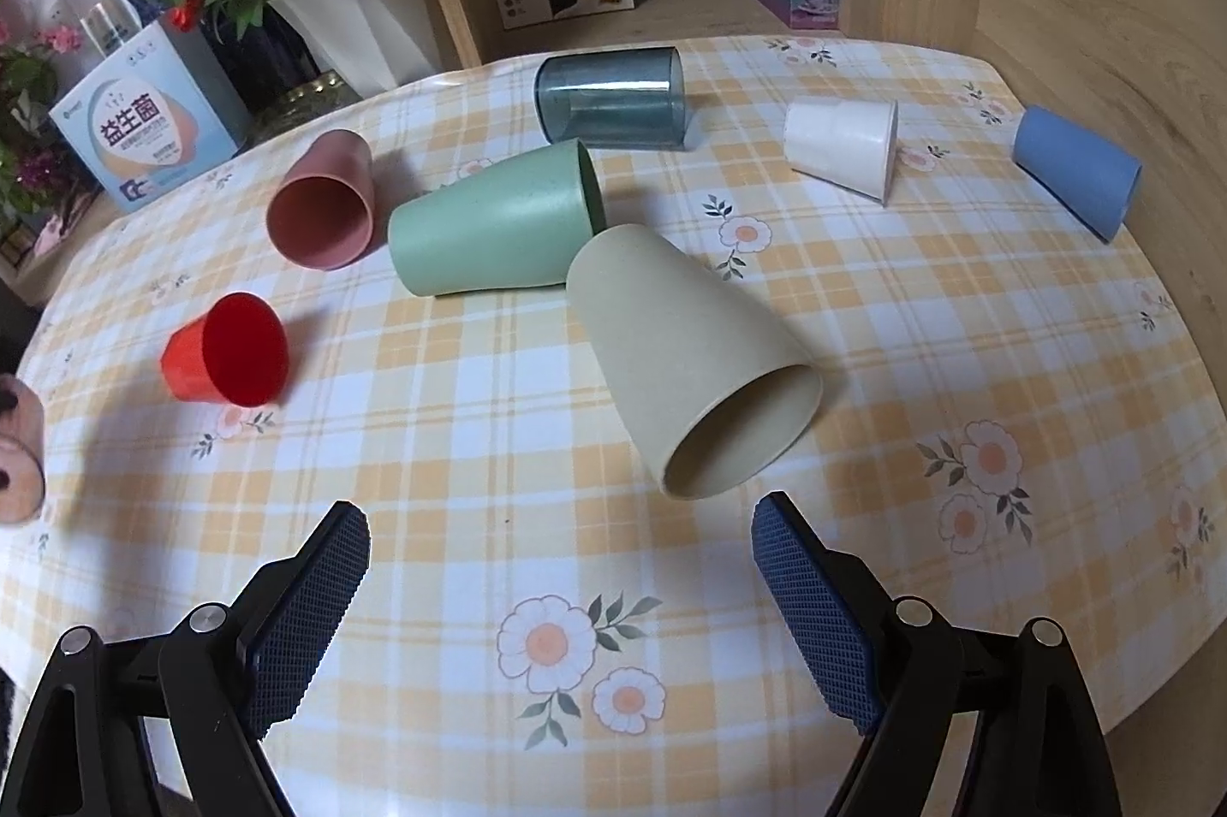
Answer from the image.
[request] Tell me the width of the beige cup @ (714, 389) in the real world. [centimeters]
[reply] 6.3 cm.
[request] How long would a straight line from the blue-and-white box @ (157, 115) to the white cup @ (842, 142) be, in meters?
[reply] 0.758 m.
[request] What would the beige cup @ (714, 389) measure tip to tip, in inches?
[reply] 4.7 in.
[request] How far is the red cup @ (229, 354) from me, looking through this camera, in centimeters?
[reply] 25.5 cm.
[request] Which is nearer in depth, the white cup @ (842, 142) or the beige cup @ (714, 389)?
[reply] The beige cup.
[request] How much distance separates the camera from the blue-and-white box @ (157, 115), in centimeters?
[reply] 49.0 cm.
